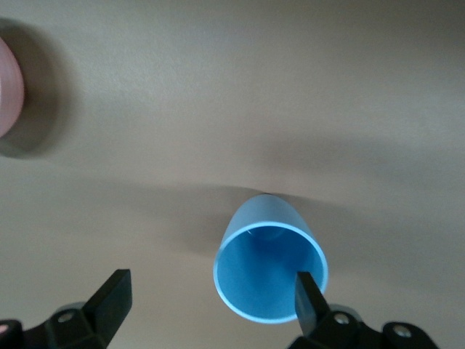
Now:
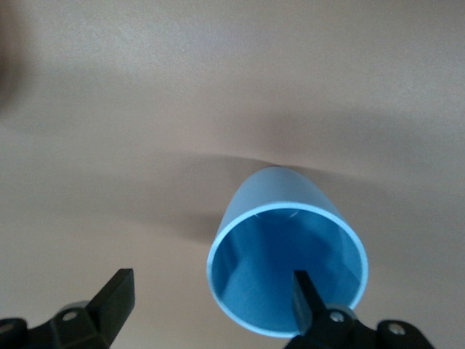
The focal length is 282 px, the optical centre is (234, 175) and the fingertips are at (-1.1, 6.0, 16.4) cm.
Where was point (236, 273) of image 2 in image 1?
[233, 276]
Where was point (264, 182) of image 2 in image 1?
[257, 205]
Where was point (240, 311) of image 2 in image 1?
[237, 303]
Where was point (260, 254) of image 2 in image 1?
[252, 263]
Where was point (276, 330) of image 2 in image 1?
[264, 317]
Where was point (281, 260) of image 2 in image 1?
[269, 268]
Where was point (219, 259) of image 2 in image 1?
[222, 261]
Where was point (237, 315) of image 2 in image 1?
[236, 306]
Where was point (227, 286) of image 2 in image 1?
[228, 284]
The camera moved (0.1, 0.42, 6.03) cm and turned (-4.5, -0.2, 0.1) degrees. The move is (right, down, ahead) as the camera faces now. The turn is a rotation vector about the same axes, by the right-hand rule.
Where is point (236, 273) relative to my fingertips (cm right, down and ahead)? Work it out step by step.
Same point in image 1: (233, 276)
Lens distortion: small
With the camera's turn undone = (233, 276) rotated by (4.5, 0.2, -0.1) degrees = (234, 252)
Shift in y = 252 - 273 = -21 px
Pixels from centre = 252 - 175 = 77 px
Depth = (focal length * move down - pixels from centre * move ahead) / shift = (282 * 0.42 - 77 * 6.03) / (-21) = (118.44 - 464.31) / (-21) = -345.87 / (-21) = 16.5 cm
Right of the camera = (x - centre x) * depth / focal length = (236 - 234) * 16.5 / 282 = 0.1 cm
Down from the camera = (y - centre y) * depth / focal length = (273 - 175) * 16.5 / 282 = 5.7 cm
From the fingertips = (right, down, depth) - fingertips = (0.1, 5.7, 16.5) - (-1.1, 6.0, 16.4) = (1.2, -0.3, 0.1) cm
Is that point where the fingertips would close? yes
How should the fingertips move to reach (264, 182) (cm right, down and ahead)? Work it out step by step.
Same point in image 1: (257, 205)
Lens distortion: small
With the camera's turn undone = (257, 205) rotated by (4.5, 0.2, -0.1) degrees = (258, 183)
Shift in x = 258 - 264 = -6 px, too small to triangulate
Estimated depth ~ 18.0 cm
Right of the camera = (x - centre x) * depth / focal length = (264 - 234) * 18.0 / 282 = 1.9 cm
Down from the camera = (y - centre y) * depth / focal length = (182 - 175) * 18.0 / 282 = 0.4 cm
From the fingertips = (right, down, depth) - fingertips = (1.9, 0.4, 18.0) - (-1.1, 6.0, 16.4) = (3.0, -5.6, 1.6) cm
Is that point where the fingertips would close? no
